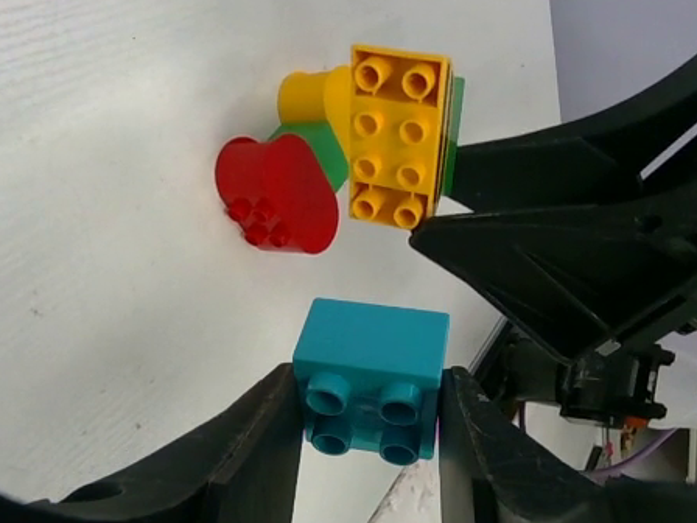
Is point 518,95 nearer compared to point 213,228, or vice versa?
point 213,228

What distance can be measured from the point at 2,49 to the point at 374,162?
0.13m

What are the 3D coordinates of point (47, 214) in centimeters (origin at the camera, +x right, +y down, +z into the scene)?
(-10.9, -1.7, 22.9)

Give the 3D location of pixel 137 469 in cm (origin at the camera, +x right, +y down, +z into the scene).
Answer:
(-3.0, 2.9, 8.5)

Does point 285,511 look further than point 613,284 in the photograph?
No

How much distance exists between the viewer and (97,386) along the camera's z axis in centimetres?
24.7

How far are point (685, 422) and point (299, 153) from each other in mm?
382

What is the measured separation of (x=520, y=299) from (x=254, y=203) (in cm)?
13.0

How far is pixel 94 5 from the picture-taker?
241mm

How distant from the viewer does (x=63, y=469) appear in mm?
237

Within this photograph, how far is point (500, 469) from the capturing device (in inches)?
3.20

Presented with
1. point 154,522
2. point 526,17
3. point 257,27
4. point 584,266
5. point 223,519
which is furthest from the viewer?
point 526,17

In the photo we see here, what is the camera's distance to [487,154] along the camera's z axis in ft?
0.80

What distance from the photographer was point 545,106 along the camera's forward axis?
25.17 inches

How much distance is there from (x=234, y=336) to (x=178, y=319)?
1.41 inches

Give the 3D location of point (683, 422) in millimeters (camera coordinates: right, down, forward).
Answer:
(269, 129, 461)

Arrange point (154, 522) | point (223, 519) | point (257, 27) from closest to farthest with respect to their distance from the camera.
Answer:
point (154, 522) → point (223, 519) → point (257, 27)

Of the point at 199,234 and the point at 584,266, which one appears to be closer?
the point at 584,266

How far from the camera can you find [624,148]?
0.23 m

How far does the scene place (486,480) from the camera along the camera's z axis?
0.08m

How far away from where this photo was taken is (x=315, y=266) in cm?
35.4

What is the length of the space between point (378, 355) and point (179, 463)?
0.162 feet

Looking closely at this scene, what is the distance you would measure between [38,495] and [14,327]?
6.5 centimetres
